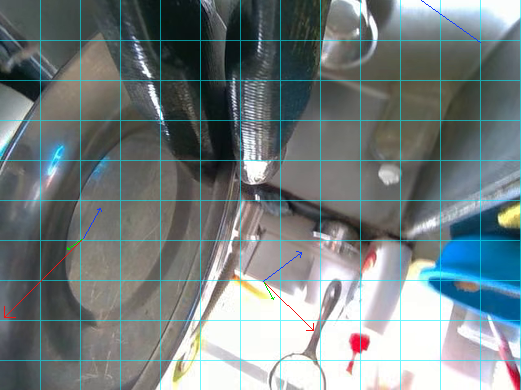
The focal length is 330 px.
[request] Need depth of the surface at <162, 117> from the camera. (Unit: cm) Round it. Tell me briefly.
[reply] Looks like 6 cm.
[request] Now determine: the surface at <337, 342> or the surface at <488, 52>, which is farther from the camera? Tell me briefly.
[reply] The farther one is the surface at <337, 342>.
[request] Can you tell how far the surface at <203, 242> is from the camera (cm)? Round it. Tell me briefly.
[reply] I'd say 7 cm.
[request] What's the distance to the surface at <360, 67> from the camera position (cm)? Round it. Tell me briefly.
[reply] I'd estimate 50 cm.
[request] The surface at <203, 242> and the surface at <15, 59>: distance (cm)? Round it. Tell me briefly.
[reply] 53 cm or so.
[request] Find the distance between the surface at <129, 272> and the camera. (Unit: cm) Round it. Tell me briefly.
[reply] 14 cm.
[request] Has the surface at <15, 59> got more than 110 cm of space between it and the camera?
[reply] nope
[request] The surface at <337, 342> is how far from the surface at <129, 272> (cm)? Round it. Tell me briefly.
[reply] About 44 cm, straight-line.
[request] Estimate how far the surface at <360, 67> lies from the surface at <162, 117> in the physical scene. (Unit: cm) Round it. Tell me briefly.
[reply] Approximately 50 cm.
